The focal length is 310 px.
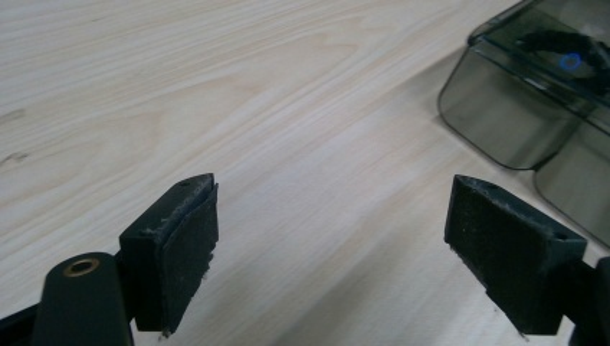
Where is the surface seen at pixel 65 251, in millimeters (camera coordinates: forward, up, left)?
(117, -30, 91)

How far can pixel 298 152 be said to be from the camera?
15.7 cm

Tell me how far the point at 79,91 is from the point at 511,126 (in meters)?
0.22

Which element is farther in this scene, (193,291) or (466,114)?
(466,114)

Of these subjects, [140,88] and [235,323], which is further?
[140,88]

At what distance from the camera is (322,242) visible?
13.2 centimetres

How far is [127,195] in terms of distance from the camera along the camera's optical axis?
133mm

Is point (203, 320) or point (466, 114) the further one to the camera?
point (466, 114)

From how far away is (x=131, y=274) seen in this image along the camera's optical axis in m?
0.06

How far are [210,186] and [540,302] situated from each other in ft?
0.27

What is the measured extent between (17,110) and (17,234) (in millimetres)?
68

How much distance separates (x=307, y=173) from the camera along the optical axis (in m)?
0.15

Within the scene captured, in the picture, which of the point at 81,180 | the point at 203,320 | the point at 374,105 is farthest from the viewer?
the point at 374,105

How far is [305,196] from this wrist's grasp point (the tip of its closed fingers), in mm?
31

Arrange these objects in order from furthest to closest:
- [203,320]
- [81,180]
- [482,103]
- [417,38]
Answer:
[417,38]
[482,103]
[81,180]
[203,320]

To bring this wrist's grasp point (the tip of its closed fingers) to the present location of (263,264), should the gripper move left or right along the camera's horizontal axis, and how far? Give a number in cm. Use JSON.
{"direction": "left", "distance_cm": 2.6}

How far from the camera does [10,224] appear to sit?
12.0 centimetres

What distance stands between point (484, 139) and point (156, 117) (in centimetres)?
17.1

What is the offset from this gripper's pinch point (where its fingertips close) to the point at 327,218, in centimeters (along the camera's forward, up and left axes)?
(2.5, -1.2, 0.0)

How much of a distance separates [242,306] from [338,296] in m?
0.04

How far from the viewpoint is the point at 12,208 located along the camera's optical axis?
0.12 m

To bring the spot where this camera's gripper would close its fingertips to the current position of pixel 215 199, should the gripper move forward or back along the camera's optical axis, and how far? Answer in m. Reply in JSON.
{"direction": "back", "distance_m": 0.024}

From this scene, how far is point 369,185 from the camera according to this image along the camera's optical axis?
0.495 feet

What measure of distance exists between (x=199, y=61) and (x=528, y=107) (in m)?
0.17

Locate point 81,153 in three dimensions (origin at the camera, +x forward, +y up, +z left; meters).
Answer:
(0.141, 0.009, 0.102)

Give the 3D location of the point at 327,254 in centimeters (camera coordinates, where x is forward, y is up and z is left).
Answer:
(12.9, -3.4, -0.9)

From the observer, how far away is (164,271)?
6.3 centimetres
